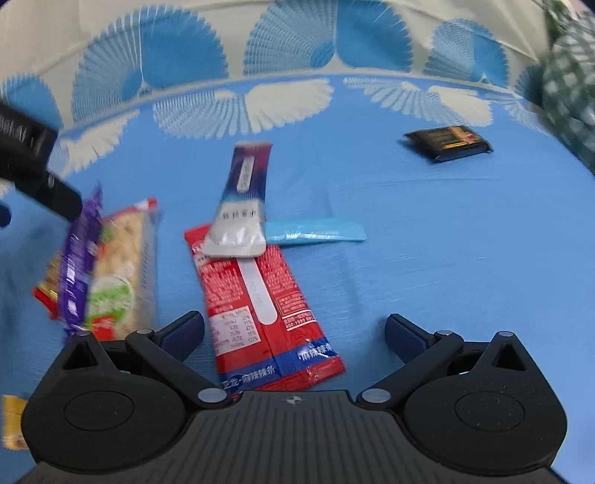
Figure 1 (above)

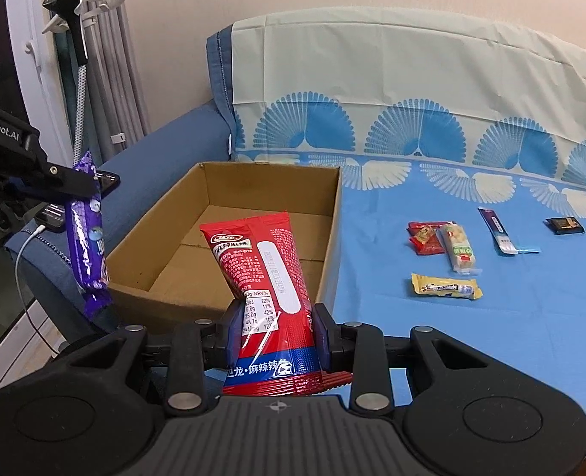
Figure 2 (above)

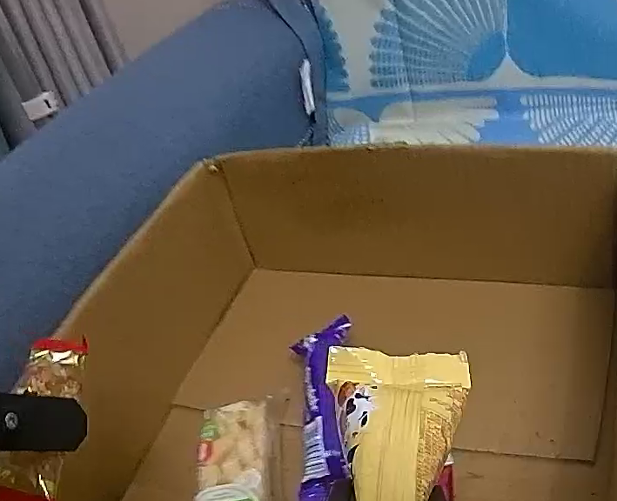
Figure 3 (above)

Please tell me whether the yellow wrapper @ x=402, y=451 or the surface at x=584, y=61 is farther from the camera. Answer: surface at x=584, y=61
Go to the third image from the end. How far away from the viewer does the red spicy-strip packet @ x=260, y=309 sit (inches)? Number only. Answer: 6.0
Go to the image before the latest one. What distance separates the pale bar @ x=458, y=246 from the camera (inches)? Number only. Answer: 20.0
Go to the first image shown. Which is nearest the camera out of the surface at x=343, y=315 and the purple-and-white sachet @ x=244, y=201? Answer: surface at x=343, y=315
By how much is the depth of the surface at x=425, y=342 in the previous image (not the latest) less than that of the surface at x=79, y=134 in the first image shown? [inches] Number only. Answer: 9.8
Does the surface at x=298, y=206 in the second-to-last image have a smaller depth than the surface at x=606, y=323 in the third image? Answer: Nope.
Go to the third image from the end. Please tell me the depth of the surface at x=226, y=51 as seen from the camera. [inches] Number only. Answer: 12.7
